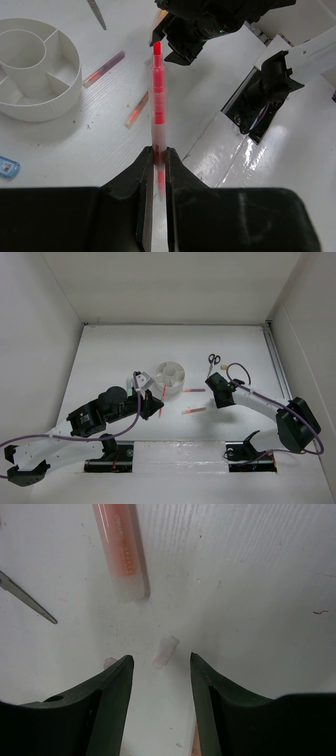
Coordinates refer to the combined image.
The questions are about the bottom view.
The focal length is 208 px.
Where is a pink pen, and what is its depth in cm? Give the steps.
Position in the image: (121, 554)
Edge pixels: (105, 554), (136, 546)
Size in the image = √((136 - 105)² + (554 - 546)²) = 32 px
Physical size ≈ 2.1 cm
Distance = focal length × physical size / size in the image = 208 × 2.1 / 32 = 13.7 cm
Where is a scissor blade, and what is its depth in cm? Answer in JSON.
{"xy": [27, 599], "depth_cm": 20.9}
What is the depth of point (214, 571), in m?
0.134
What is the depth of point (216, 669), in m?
0.169
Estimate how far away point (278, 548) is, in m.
0.116
